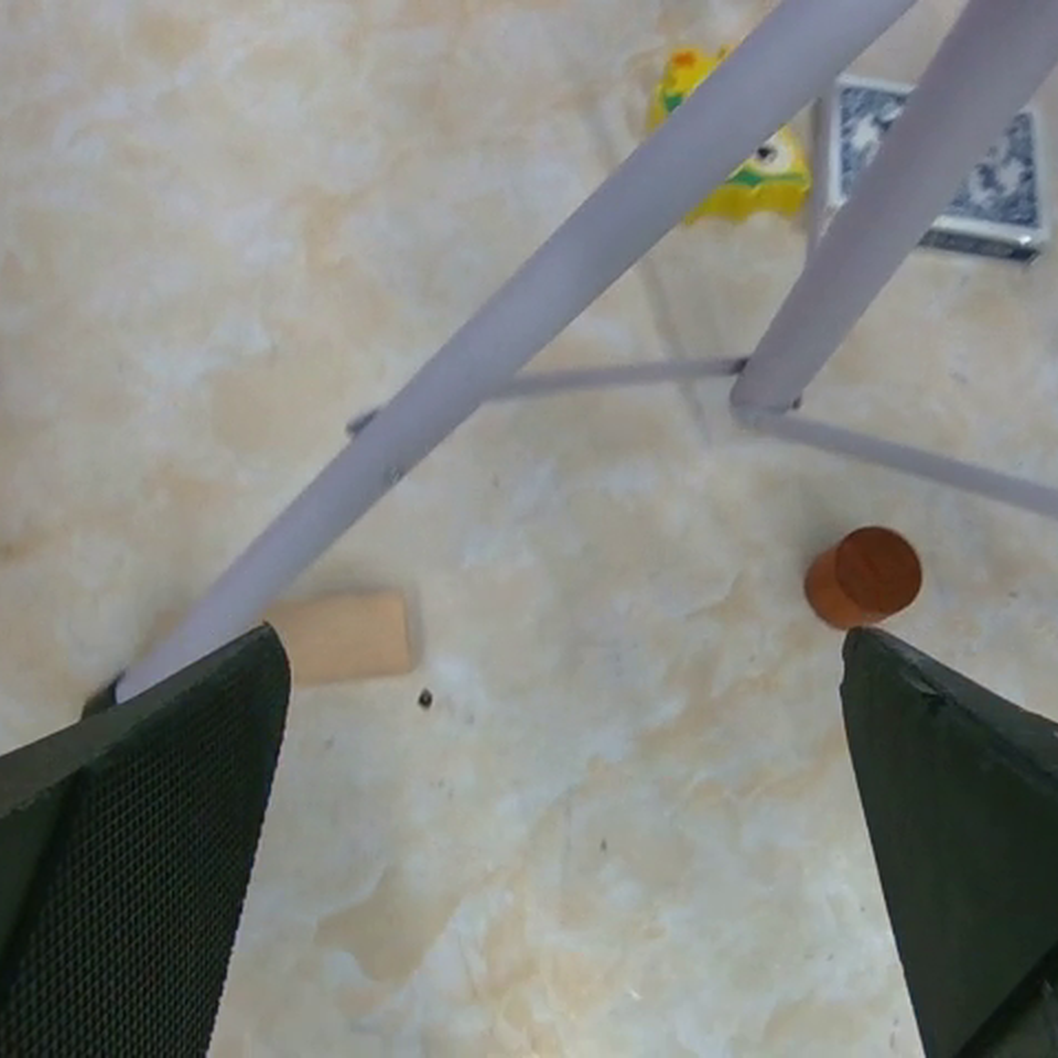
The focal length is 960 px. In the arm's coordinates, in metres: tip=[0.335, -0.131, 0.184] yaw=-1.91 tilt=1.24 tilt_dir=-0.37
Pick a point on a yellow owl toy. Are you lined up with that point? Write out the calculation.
Yellow owl toy: at (765, 186)
Going straight down, the gripper lands at: (521, 776)
Offset right in the image: about 0.088 m
Offset up in the image: about 0.213 m
Image right, in the arm's axes = (cos(yaw), sin(yaw)) = (cos(-1.91), sin(-1.91)) = (-0.333, -0.943)
Image up, in the arm's axes = (-sin(yaw), cos(yaw)) = (0.943, -0.333)
Move = offset right * image right + offset up * image up = 0.088 * (-0.333, -0.943) + 0.213 * (0.943, -0.333) = (0.172, -0.154) m
Target = tip + move = (0.335, -0.131) + (0.172, -0.154) = (0.507, -0.285) m
Distance to move = sqrt(0.172^2 + (-0.154)^2) = 0.231 m
Lined up (within 0.02 m)? 0.231 >= 0.02, so no
